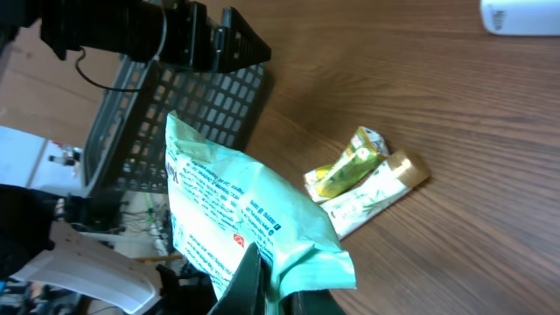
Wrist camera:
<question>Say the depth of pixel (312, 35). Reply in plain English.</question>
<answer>Estimated at 62.8 cm.</answer>
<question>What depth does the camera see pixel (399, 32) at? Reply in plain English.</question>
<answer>The camera is 46.4 cm from pixel (399, 32).</answer>
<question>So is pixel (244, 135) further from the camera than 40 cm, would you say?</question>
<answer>yes</answer>
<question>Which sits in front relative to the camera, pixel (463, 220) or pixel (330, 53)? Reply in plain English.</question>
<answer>Pixel (463, 220), I think.</answer>
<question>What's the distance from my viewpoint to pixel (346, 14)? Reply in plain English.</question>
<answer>Roughly 57.1 cm.</answer>
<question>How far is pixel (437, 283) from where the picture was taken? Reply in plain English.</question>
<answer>About 31.9 cm.</answer>
